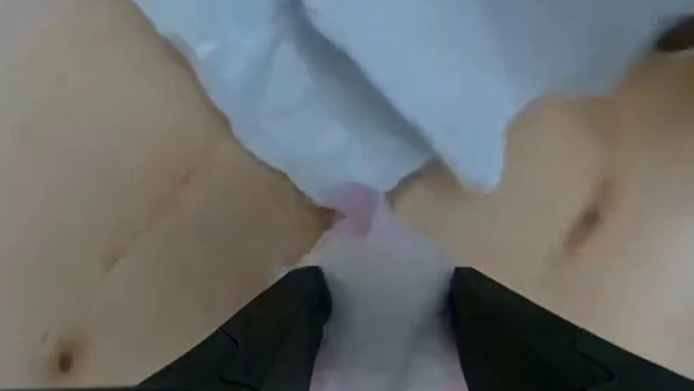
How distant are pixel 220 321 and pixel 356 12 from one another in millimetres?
78

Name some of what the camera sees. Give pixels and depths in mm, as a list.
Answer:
- white tissue [460,51]: 117 mm
- pale pink scrap [374,290]: 108 mm

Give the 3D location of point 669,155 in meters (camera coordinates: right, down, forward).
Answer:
(0.096, -0.012, 0.146)

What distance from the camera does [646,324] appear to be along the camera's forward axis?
0.476ft

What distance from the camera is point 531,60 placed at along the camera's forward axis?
0.121m

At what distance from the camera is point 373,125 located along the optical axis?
4.58 inches

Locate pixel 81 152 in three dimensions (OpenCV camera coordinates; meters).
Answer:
(-0.058, -0.009, 0.105)

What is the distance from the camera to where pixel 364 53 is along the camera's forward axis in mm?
109

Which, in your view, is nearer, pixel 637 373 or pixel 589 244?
pixel 637 373

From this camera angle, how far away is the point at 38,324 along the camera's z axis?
104mm

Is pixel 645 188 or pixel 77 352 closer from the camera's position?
pixel 77 352

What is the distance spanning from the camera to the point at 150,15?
10.7cm

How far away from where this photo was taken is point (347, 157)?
0.116 metres

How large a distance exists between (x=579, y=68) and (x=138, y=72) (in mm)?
104

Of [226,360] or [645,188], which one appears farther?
[645,188]

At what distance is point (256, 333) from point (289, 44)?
2.70 inches

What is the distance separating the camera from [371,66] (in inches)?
4.31
